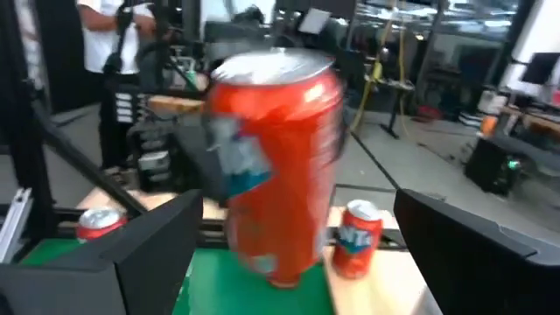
Which one is deeper in the image, the spot at (166, 278) or the spot at (250, 144)? Reply in plain English. Of the spot at (250, 144) and the spot at (166, 278), the one with the larger depth is the spot at (250, 144).
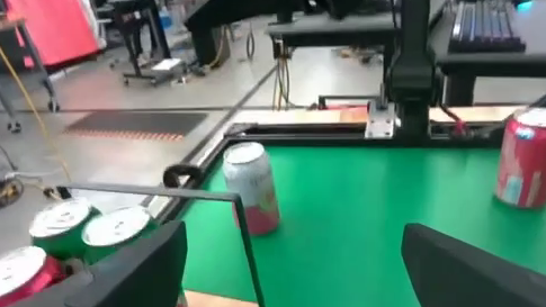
Which one is deeper in the image, the spot at (45, 133) or the spot at (84, 89)? Reply in plain English. Of the spot at (84, 89) and the spot at (45, 133), the one with the larger depth is the spot at (84, 89).
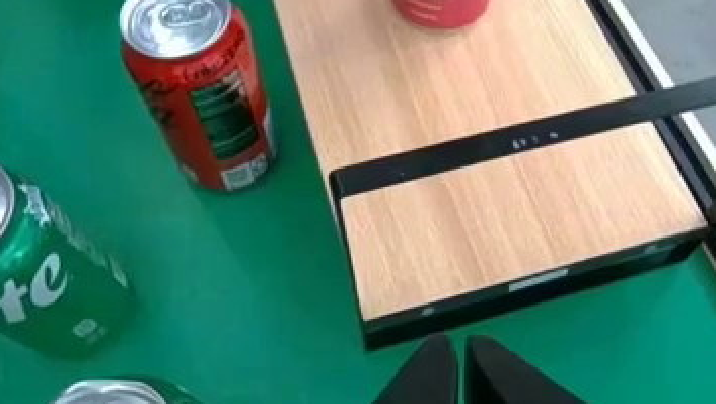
Which one is deeper in the image, the spot at (380, 222) or the spot at (35, 202)? Reply in plain English. Of the spot at (35, 202) and the spot at (380, 222), the one with the larger depth is the spot at (380, 222).
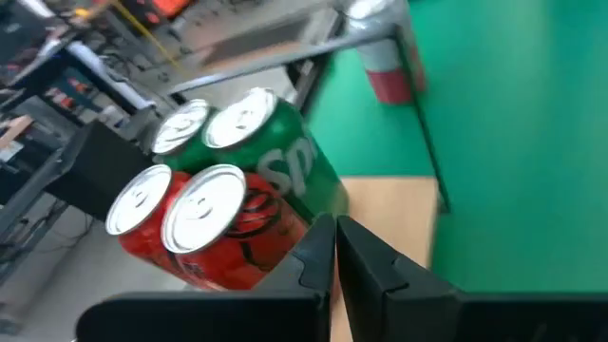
Which one is deeper in the image, the spot at (37, 28) or the spot at (275, 184)? Reply in plain English. Of the spot at (275, 184) and the spot at (37, 28), the one with the larger depth is the spot at (37, 28).
